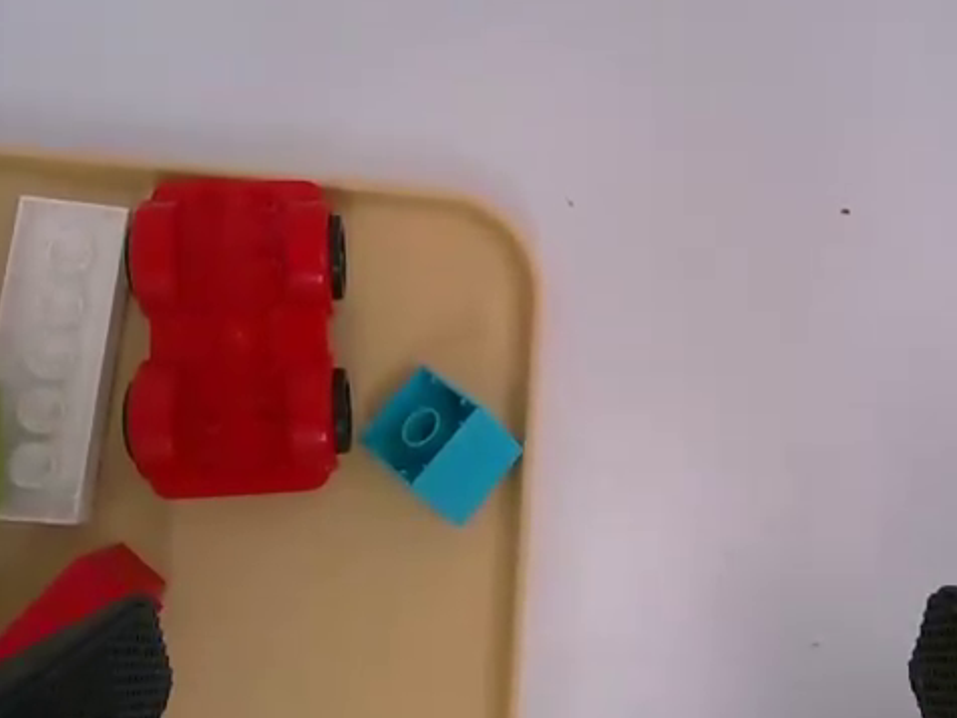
The tray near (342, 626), relative to the gripper: left side or right side? Format: JSON
=> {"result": "left"}
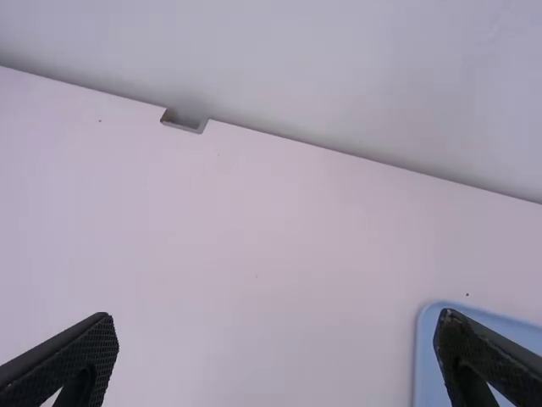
The blue tray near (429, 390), relative to the gripper: left side or right side? Format: JSON
=> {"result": "right"}
